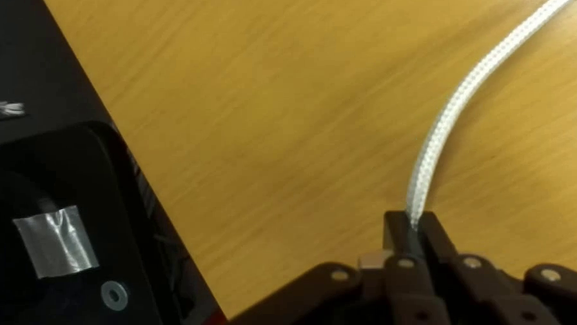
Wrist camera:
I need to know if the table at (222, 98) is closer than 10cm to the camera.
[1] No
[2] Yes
1

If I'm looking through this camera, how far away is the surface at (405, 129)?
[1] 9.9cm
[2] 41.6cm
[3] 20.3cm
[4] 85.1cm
3

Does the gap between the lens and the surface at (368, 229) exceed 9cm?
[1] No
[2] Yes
2

